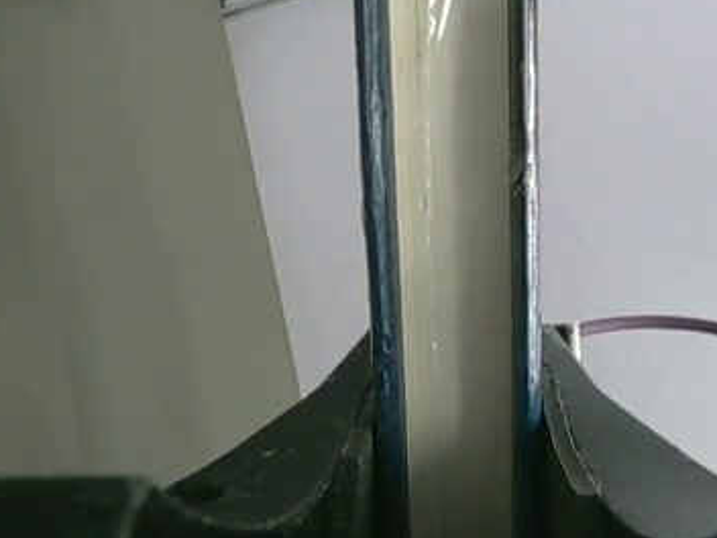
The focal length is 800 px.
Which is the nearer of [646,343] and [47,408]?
[47,408]

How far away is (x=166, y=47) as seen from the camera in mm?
682

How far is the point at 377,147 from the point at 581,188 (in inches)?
29.96

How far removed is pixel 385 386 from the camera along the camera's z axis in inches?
3.58

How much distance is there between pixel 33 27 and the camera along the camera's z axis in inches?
19.17

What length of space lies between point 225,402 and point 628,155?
0.479 m

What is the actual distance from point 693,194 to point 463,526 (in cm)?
77.0

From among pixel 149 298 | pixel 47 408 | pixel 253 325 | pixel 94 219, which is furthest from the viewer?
pixel 253 325

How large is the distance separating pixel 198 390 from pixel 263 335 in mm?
156

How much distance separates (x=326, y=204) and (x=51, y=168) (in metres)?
0.432

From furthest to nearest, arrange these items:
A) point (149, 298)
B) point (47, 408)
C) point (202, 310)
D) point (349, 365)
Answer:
point (202, 310)
point (149, 298)
point (47, 408)
point (349, 365)

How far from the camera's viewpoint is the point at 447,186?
8.7cm

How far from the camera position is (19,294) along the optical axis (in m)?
0.407

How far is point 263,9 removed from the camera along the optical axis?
93.5 cm

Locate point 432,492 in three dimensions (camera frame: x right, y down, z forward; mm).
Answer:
(9, 25, 91)

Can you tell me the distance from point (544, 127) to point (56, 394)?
58.2cm

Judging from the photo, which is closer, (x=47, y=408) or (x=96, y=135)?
(x=47, y=408)

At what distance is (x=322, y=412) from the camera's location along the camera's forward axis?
100 mm

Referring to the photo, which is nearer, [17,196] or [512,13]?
[512,13]

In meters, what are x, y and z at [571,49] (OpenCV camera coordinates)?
(0.231, -0.238, 0.835)

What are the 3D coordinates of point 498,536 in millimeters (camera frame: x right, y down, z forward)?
(16, 31, 91)

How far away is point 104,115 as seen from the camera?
544 millimetres

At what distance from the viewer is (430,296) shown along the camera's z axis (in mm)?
89
